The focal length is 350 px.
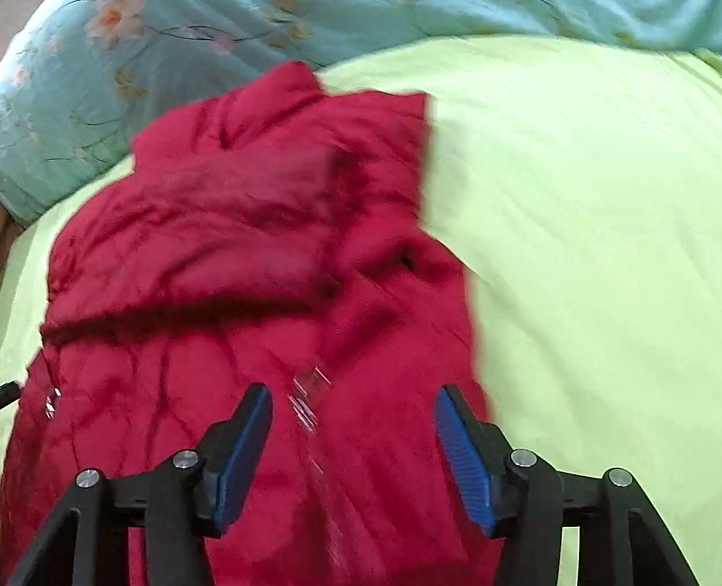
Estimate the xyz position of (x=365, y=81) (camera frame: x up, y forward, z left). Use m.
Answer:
(0.250, 0.365, -0.007)

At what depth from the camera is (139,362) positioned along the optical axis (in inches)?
9.41

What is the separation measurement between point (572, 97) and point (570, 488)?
361 mm

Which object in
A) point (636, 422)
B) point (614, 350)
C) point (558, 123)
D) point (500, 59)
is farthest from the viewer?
point (500, 59)

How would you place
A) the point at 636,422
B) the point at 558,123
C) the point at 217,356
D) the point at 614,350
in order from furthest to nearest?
the point at 558,123 → the point at 217,356 → the point at 614,350 → the point at 636,422

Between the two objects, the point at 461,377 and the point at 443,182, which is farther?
the point at 443,182

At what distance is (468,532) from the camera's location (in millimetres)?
125

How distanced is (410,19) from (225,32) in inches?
9.34

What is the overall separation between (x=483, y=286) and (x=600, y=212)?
110 mm

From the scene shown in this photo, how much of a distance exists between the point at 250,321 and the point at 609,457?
0.232 metres

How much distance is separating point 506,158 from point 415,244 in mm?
132

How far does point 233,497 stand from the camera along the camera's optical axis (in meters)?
0.070

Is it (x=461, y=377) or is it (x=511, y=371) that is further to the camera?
(x=511, y=371)

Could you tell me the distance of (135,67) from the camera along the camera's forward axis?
1.140ft

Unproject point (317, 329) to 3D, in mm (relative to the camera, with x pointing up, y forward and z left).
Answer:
(-21, 205, 25)

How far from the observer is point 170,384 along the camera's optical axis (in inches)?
8.68

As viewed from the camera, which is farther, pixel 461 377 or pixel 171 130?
pixel 171 130

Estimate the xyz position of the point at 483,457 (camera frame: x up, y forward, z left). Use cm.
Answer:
(-4.1, 7.8, -3.1)

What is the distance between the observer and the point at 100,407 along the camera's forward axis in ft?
0.747

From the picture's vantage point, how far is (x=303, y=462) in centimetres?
16.5

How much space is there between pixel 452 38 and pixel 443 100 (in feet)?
0.453

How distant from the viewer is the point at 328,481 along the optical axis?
0.155 metres

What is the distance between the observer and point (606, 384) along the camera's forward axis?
0.509 feet
